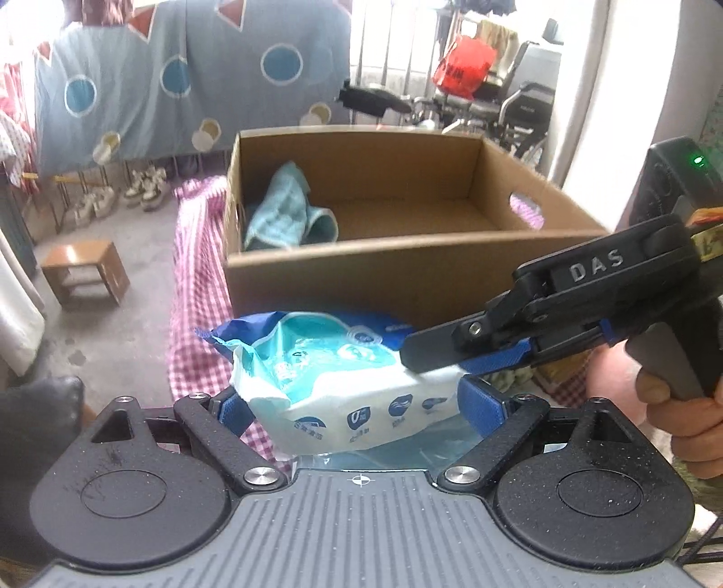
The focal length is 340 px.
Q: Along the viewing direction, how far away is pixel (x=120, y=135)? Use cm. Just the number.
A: 113.6
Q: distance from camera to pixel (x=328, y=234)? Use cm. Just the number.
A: 34.8
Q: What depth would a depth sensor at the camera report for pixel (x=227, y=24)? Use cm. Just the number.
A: 102.6
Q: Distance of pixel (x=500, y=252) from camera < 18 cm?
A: no
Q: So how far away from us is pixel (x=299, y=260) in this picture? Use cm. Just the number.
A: 18.8
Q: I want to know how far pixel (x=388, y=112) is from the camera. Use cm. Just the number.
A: 138.0
